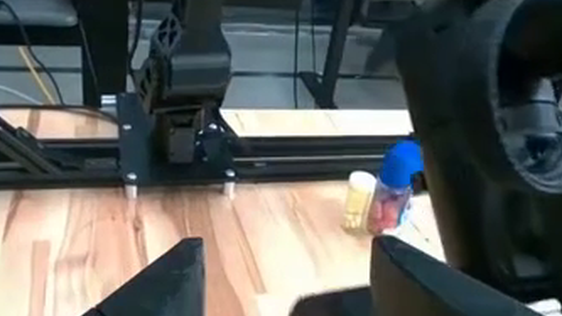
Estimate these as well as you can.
<question>If I drew a straight line from the point at (292,154) to the point at (544,191), how long would it be in centimetres?</question>
<answer>49.3 cm.</answer>
<question>Tell me whether the point at (292,154) is closer to the camera than the point at (53,288). (Y/N)</question>
<answer>N.</answer>
<question>What's the spatial distance between the point at (265,301) and the point at (441,127) in centimetres?</question>
<answer>31.1 cm.</answer>
<question>What's the camera depth reading for the point at (441,127) in centimetres?</question>
<answer>20.3 cm.</answer>
<question>From this vantage point, how far off is the point at (544,191) in centimetres?</question>
<answer>18.0 cm.</answer>
<question>From the camera's point of view, is the point at (304,83) or the point at (292,299) farther away?</question>
<answer>The point at (304,83).</answer>
<question>Please verify whether the lens is less than 37 cm from the point at (265,301). (Y/N)</question>
<answer>N.</answer>
<question>Give an estimate of the distance between the point at (53,288) and the point at (304,83). Use centimetres.</question>
<answer>247.2 cm.</answer>
